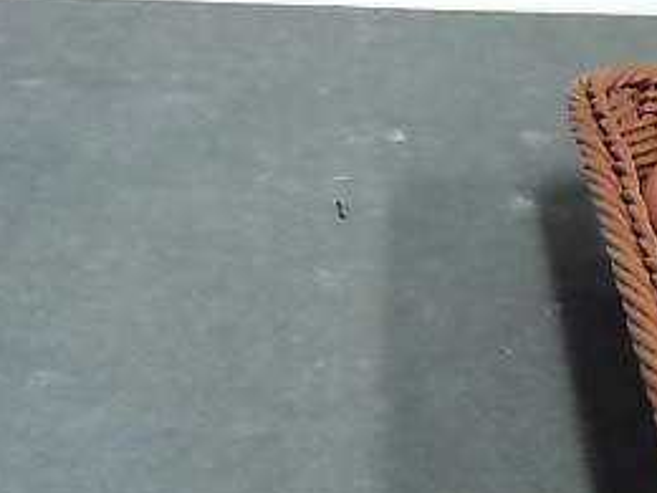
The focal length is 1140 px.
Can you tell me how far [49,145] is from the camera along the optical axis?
20.91 inches

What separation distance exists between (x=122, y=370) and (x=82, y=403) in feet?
0.07

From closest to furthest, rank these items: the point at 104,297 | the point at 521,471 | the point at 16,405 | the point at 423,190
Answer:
1. the point at 521,471
2. the point at 16,405
3. the point at 104,297
4. the point at 423,190

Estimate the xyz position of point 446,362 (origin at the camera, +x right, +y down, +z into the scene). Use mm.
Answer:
(40, 39, 383)

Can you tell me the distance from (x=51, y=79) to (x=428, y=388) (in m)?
0.32

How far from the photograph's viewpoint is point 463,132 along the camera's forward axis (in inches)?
22.21

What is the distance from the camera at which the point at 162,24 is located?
69.2 centimetres

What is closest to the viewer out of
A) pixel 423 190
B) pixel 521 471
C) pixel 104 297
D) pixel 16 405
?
pixel 521 471

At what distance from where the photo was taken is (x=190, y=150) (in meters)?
0.53

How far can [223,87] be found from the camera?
0.61 m

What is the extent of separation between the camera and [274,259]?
0.45m

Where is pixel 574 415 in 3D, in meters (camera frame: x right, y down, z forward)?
(0.078, 0.053, 0.358)

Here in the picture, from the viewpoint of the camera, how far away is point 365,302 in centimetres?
41.8

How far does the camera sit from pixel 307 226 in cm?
47.0

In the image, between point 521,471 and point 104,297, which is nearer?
point 521,471

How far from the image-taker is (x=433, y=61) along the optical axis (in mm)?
654

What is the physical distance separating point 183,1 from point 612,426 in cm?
46.7

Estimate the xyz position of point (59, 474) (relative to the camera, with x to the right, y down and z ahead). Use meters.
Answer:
(-0.077, 0.065, 0.325)

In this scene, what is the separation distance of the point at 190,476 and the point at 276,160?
22.7 cm

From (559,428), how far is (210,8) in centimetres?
44.3

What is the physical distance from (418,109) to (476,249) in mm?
147
